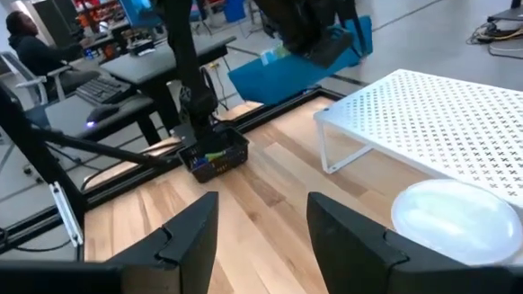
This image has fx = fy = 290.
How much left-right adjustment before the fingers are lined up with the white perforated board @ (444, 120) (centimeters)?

Right 28.8 cm

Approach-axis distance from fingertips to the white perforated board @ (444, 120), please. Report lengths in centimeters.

~31.1 cm

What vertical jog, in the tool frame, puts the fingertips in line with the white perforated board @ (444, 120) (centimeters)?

Down 4.7 cm

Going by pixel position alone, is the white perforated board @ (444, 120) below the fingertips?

No

